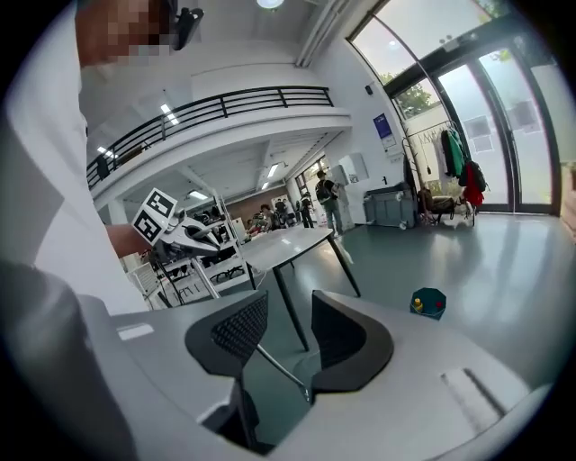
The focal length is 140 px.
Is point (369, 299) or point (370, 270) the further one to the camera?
point (370, 270)

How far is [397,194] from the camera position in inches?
75.23

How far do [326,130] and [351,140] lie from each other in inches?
28.28

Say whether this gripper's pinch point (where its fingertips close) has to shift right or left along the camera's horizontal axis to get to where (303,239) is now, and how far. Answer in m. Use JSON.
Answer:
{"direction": "right", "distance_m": 0.134}

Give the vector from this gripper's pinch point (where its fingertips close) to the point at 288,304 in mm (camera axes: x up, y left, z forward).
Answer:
(-460, -11, 693)

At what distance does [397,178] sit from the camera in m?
2.109

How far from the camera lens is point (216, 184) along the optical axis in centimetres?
384.4

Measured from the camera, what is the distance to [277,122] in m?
2.033

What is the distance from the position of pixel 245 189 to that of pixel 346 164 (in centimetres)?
318.2

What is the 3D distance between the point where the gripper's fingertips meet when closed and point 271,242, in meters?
1.220

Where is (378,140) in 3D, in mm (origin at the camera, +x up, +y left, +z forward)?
(1642, -1770, 2119)

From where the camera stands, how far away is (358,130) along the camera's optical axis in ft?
7.816

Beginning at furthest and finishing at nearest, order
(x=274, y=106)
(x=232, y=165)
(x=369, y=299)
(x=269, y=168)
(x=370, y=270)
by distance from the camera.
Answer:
(x=269, y=168) > (x=232, y=165) > (x=274, y=106) > (x=370, y=270) > (x=369, y=299)

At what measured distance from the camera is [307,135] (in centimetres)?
298.2

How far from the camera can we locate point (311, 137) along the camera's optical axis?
315.8cm

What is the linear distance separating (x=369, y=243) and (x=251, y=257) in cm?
186.9

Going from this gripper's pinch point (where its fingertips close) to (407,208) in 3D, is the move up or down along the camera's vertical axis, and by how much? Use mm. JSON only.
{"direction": "up", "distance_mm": 323}

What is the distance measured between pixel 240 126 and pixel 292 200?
308.4 cm

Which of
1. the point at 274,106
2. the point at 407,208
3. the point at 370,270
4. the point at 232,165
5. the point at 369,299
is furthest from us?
the point at 232,165

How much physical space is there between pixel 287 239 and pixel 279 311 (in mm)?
801

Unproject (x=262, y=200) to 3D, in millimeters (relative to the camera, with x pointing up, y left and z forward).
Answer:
(839, 869, 4548)

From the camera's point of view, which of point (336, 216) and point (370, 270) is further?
point (336, 216)

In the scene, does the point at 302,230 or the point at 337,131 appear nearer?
the point at 302,230

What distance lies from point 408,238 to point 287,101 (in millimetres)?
3299

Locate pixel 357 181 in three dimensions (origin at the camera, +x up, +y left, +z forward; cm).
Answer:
(95.6, -153.6, 272.6)

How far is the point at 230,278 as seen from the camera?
2.954 meters

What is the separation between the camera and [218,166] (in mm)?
2909
